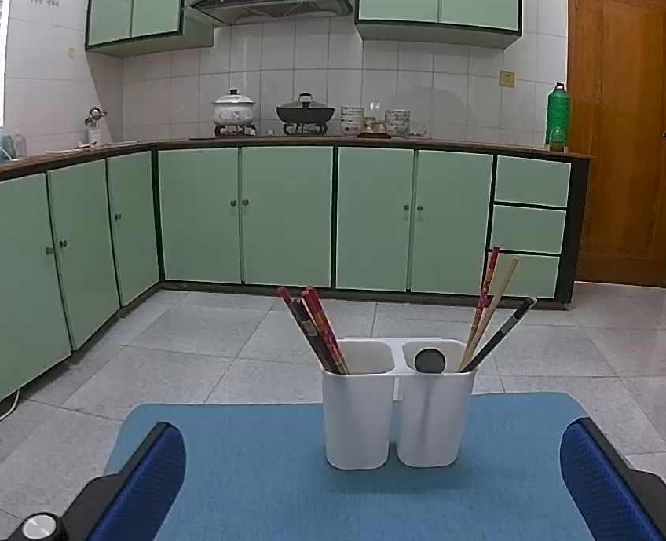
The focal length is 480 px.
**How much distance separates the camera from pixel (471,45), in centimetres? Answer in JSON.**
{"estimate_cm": 233}

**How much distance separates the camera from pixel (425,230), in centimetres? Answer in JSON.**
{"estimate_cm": 220}

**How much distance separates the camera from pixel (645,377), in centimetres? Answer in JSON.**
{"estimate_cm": 156}

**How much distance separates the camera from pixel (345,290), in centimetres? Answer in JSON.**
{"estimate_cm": 236}

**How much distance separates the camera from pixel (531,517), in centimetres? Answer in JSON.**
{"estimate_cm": 39}

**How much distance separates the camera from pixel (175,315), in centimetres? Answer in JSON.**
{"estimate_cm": 215}

